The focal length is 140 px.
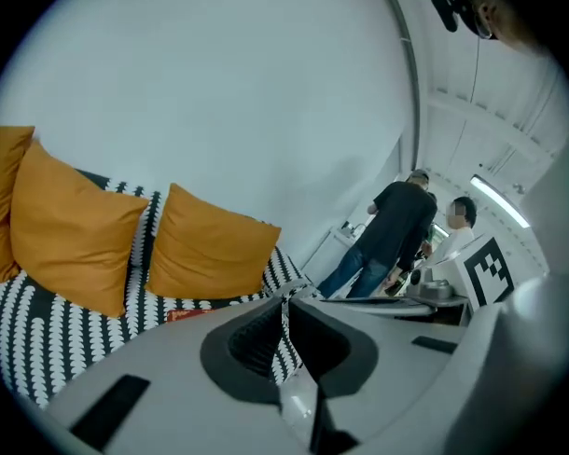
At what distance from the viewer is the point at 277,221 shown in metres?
0.897

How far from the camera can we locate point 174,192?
1.186ft

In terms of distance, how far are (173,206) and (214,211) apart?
135 millimetres

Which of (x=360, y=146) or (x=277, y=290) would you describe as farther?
(x=360, y=146)

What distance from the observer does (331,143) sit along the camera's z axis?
771 millimetres

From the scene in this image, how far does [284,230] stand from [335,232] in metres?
0.659

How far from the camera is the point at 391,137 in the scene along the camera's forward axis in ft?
3.751

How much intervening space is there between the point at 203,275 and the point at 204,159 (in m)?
0.431

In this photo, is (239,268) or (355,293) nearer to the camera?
(239,268)

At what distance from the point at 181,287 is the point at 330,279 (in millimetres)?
1074

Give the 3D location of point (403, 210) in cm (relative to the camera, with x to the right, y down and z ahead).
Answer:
(82.2, -12.1, 80.7)

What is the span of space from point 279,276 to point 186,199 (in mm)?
528

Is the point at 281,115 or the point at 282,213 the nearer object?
the point at 281,115

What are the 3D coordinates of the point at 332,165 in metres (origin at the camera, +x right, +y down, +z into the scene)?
(0.327, -0.423, 0.891)

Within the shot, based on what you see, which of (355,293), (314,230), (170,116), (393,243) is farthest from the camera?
(314,230)

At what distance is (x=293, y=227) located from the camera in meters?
1.026

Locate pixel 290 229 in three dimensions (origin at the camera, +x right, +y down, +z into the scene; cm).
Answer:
(4.5, 1.7, 103.0)

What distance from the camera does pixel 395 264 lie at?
87.0 centimetres

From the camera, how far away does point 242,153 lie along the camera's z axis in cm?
53.6

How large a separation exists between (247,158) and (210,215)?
0.976 ft

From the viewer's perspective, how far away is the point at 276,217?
872 millimetres

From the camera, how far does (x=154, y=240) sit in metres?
0.404

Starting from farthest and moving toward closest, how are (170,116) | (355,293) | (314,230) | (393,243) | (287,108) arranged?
(314,230), (355,293), (393,243), (287,108), (170,116)
